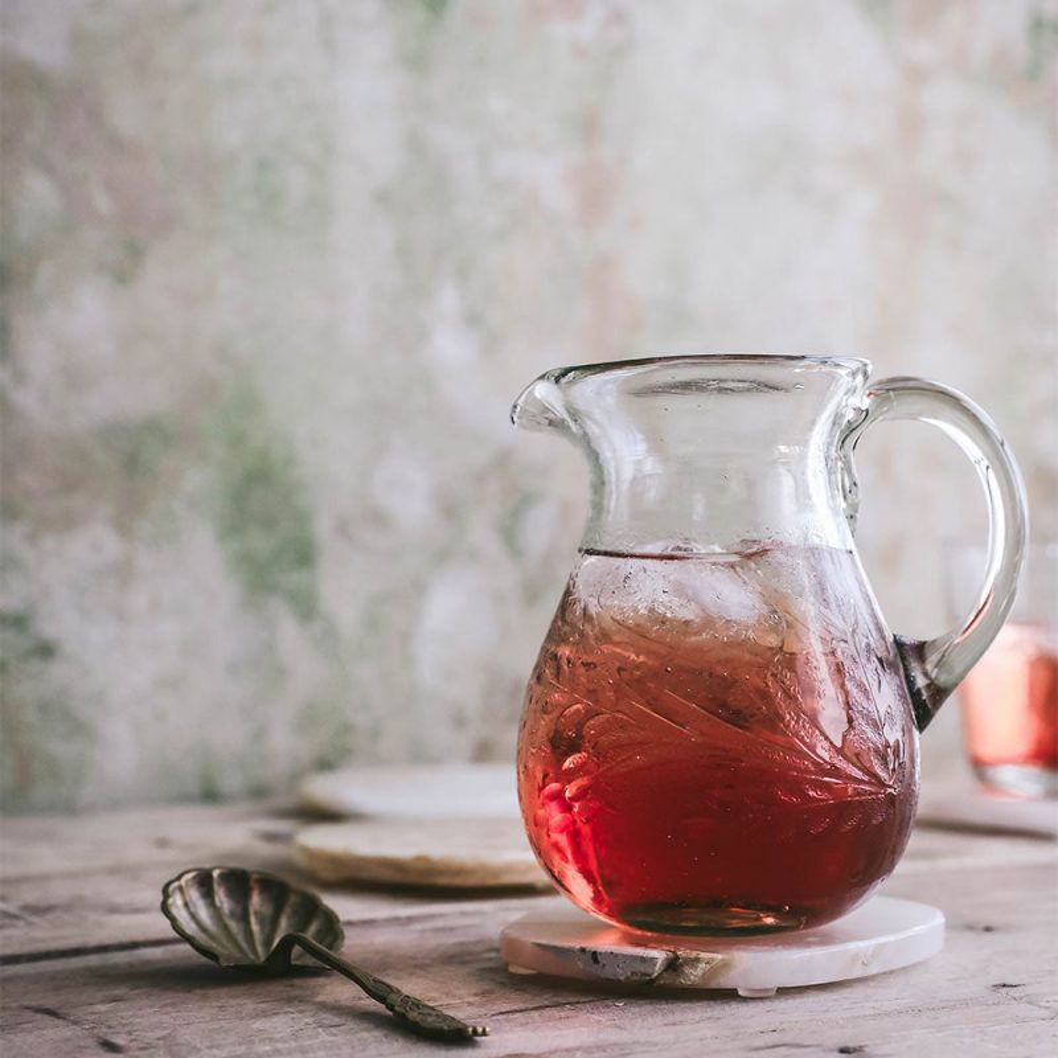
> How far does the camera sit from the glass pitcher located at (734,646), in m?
0.622 metres
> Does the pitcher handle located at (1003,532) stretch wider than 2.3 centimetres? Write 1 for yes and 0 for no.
1
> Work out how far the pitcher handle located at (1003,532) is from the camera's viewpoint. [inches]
26.8 inches
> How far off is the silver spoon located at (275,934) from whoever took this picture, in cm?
67.1 centimetres
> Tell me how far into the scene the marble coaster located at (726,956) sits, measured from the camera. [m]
0.613 metres
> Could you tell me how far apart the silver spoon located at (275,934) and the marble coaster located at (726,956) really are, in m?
0.142 metres
